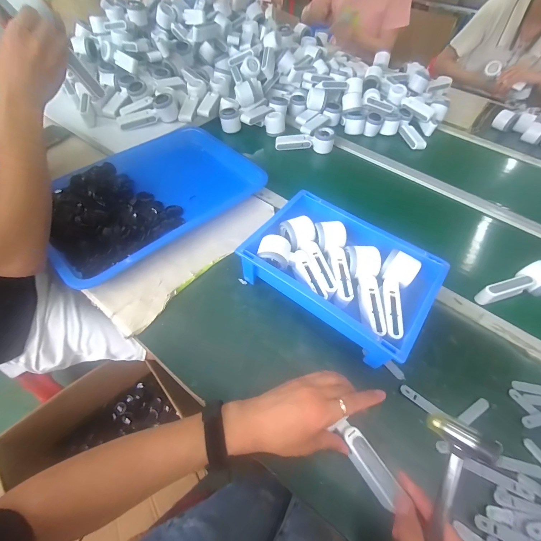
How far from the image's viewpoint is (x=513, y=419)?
0.41 meters

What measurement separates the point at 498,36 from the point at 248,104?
1.20m

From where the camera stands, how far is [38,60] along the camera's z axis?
1.277 ft

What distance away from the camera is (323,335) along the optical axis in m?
0.48

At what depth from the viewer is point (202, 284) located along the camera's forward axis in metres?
0.53

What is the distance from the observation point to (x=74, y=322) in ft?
2.11

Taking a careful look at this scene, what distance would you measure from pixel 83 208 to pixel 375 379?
66.8cm

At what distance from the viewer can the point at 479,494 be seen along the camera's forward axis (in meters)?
0.35

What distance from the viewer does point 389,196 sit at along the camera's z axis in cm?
75.5

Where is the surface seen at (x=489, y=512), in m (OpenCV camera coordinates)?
(0.274, 0.303, 0.344)

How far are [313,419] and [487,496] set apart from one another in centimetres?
26.3

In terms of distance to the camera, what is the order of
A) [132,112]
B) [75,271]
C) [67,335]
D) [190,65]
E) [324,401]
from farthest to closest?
1. [190,65]
2. [132,112]
3. [67,335]
4. [75,271]
5. [324,401]

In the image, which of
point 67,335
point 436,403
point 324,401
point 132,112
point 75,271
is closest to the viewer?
point 324,401

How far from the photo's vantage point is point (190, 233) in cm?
57.0

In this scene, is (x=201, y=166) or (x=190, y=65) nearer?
(x=201, y=166)

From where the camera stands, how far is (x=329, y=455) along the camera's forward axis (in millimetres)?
402

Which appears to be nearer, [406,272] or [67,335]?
[406,272]

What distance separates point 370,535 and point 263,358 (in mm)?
254

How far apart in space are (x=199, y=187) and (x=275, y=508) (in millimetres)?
673

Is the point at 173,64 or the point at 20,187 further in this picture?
the point at 173,64

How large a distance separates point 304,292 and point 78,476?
34.4 centimetres

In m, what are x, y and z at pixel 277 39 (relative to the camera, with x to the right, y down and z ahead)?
(0.021, -0.738, 0.878)

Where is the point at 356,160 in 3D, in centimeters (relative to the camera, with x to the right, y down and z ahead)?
(24.1, -31.0, 77.4)
